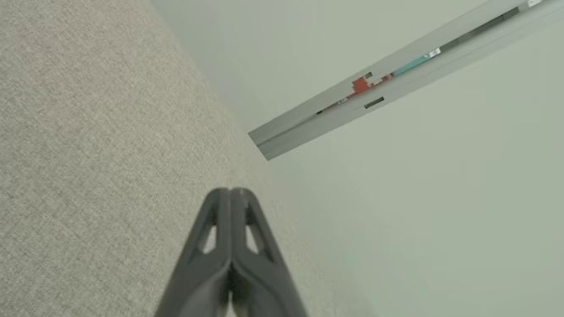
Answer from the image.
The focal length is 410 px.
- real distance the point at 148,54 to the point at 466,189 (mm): 716
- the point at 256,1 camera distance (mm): 690
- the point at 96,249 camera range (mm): 194
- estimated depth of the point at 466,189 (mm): 855
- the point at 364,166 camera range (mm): 839
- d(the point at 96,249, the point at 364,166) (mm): 694
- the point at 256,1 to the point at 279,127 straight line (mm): 232
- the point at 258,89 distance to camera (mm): 766
